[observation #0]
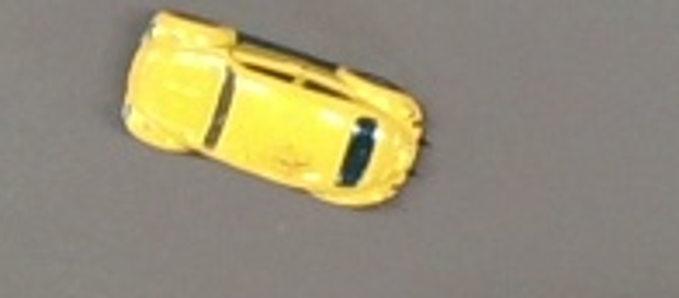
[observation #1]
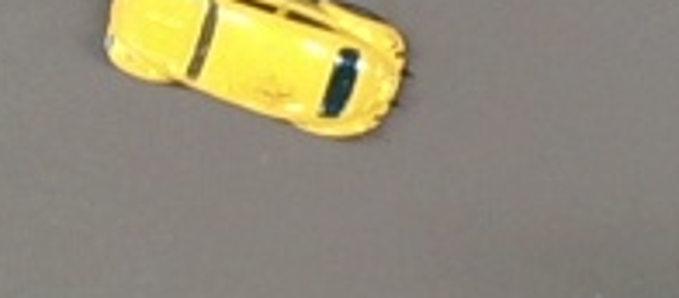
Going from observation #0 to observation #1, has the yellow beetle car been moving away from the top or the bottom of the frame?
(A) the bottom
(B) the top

A

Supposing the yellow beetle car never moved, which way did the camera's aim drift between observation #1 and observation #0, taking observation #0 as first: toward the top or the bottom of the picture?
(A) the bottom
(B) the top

A

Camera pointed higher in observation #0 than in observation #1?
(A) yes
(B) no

A

